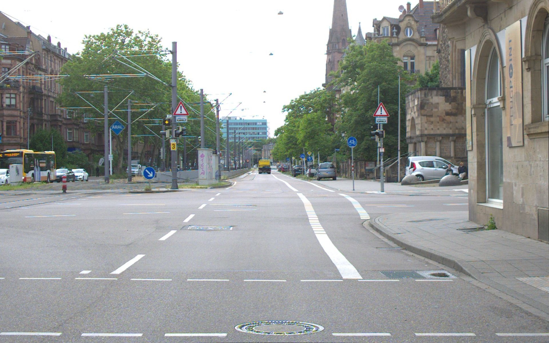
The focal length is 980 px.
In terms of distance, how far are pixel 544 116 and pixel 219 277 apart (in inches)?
274

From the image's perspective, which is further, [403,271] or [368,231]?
[368,231]

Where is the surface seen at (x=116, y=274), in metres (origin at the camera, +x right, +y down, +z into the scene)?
(-2.05, 1.39, 12.88)

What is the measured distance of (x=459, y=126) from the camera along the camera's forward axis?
7192 centimetres

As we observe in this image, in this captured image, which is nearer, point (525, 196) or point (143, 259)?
point (143, 259)

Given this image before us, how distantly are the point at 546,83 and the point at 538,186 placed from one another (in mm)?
1750

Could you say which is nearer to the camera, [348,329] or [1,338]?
[1,338]

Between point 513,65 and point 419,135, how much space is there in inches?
2320

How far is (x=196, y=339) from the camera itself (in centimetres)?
814

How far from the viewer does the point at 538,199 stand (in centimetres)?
1679

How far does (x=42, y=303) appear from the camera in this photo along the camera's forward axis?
397 inches

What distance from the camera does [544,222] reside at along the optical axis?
16.5 meters

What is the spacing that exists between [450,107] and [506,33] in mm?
53592

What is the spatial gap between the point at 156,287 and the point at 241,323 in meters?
2.92

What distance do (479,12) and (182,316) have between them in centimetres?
1243

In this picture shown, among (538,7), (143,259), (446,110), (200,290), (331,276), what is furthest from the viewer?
(446,110)

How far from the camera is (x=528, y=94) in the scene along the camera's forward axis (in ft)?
56.7

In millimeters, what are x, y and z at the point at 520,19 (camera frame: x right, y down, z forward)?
(4517, -2695, 17853)

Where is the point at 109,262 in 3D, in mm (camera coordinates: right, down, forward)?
(-2433, 1391, 14566)

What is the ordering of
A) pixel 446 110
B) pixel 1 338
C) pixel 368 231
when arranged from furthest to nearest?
pixel 446 110 → pixel 368 231 → pixel 1 338

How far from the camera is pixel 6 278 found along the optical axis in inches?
488

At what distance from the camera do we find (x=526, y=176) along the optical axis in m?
17.7

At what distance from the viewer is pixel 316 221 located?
25386mm
